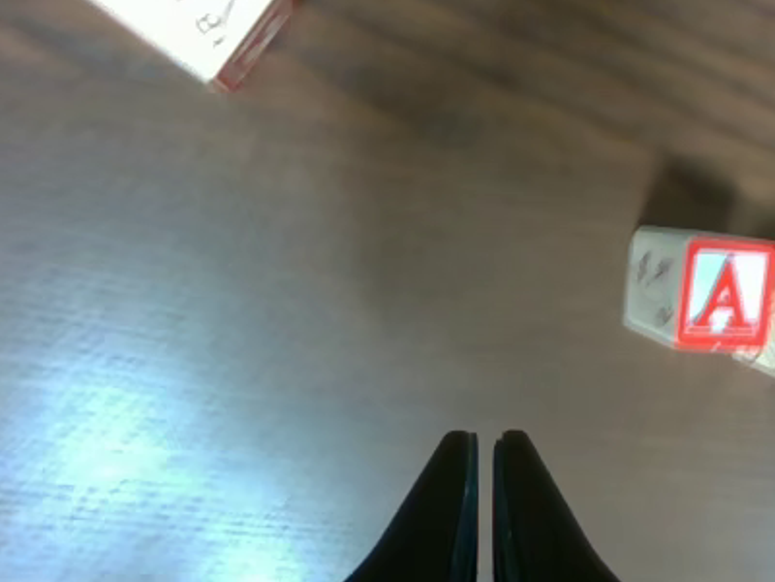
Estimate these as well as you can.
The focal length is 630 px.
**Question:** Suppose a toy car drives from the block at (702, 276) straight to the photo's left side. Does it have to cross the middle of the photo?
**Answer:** Yes

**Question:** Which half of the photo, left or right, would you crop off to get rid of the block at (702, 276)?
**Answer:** Right

